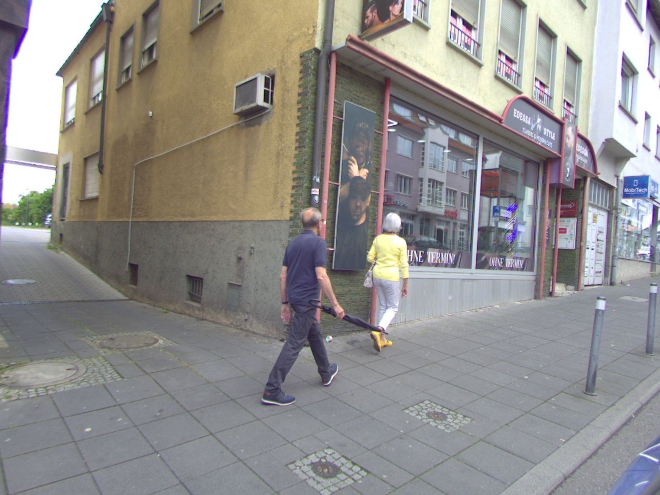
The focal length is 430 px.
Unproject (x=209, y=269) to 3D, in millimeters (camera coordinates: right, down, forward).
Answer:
(-1982, 349, 6964)

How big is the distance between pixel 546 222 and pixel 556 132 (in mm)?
1935

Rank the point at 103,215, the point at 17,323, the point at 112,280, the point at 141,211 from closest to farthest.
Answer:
1. the point at 17,323
2. the point at 141,211
3. the point at 112,280
4. the point at 103,215

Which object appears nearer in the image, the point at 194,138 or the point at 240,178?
the point at 240,178

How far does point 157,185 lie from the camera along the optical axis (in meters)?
8.81

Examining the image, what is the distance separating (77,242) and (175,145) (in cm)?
758

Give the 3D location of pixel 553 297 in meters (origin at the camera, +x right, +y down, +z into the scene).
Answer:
(5.10, 1.11, 10.19)

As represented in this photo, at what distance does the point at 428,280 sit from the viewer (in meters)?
7.14

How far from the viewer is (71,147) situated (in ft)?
48.8

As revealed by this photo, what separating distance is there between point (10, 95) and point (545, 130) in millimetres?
9248

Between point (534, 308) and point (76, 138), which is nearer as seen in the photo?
point (534, 308)

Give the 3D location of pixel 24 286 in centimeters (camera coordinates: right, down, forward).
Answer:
(-683, 84, 927)

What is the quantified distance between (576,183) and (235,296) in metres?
10.2

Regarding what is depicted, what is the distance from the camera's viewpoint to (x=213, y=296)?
22.4 ft

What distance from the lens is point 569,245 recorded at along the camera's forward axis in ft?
39.7

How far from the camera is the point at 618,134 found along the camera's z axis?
1203cm

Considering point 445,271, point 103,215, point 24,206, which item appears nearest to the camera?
point 445,271

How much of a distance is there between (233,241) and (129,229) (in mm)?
4730

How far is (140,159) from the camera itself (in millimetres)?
9571

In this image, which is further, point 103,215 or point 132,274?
point 103,215

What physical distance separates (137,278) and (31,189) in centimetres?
4944

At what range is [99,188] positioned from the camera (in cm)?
1197

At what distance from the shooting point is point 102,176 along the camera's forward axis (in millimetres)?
11744
